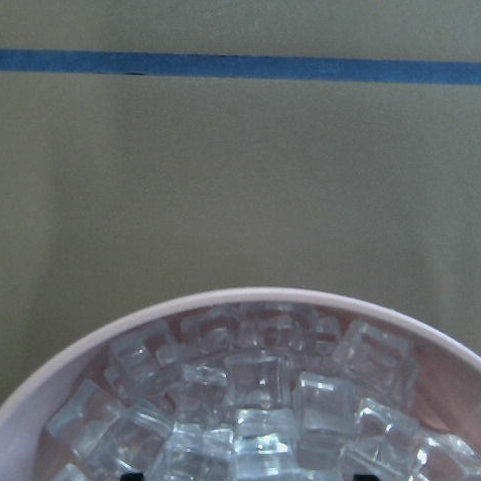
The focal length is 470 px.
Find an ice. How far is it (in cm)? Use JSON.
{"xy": [373, 357], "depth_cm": 17.3}
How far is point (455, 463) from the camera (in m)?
0.171
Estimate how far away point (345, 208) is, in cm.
22.5
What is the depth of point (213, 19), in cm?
21.7
